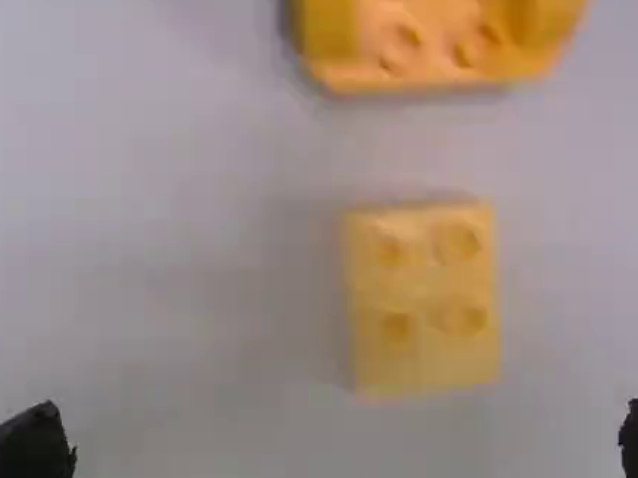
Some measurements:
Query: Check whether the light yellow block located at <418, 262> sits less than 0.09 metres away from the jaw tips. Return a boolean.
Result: true
